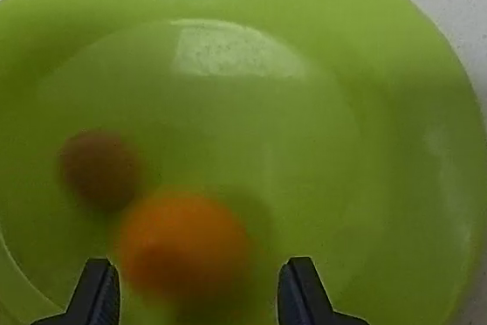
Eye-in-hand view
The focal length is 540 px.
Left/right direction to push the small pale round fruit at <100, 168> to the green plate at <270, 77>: right.
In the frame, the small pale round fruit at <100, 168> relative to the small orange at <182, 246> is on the left.
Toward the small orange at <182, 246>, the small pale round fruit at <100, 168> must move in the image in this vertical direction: down.
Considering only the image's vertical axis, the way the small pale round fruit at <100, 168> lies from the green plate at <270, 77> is down.
